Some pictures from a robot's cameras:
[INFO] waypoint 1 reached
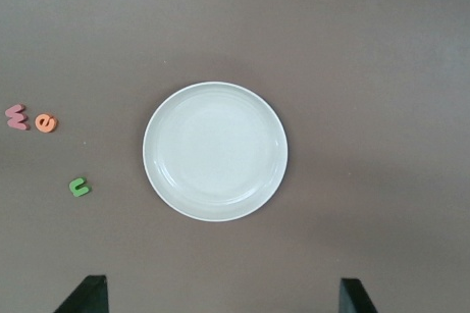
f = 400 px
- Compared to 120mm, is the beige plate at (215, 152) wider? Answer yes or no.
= yes
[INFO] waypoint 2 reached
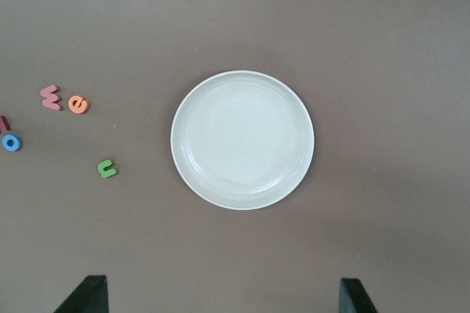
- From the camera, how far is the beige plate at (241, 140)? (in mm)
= 566
